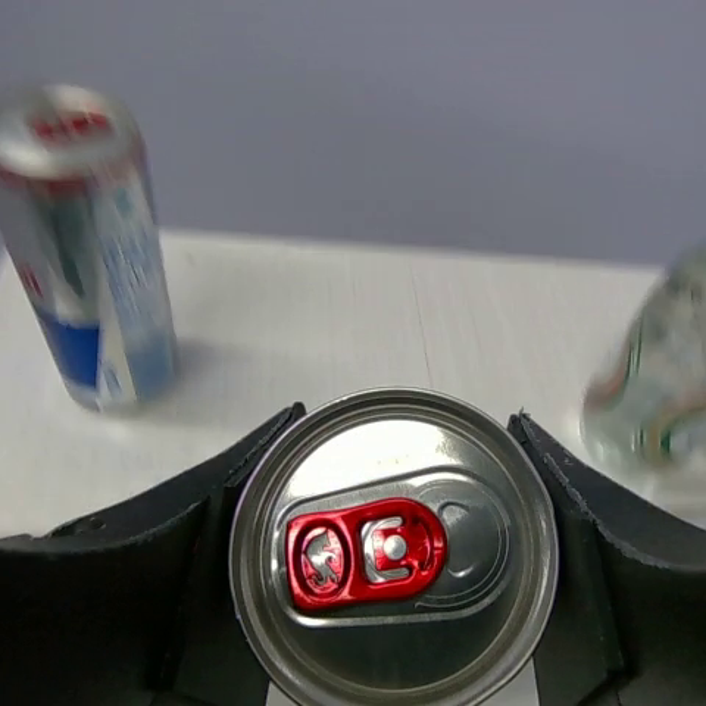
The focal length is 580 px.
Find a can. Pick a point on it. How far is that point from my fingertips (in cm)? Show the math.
Where the fingertips would meet: at (410, 425), depth ≈ 14.9 cm
Can: at (58, 150), depth ≈ 18.4 cm
Ahead = object depth - fingertip depth = 18.4 - 14.9 = 3.5 cm
Right of the fingertips ≈ -11.6 cm
Down from the fingertips ≈ -8.4 cm
Straight-line distance = √(ahead² + right² + down²) = √(3.5² + (-11.6)² + (-8.4)²) = 14.7 cm
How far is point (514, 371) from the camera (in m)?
0.354
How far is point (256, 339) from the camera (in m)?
0.326
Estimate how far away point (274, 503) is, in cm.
8.8
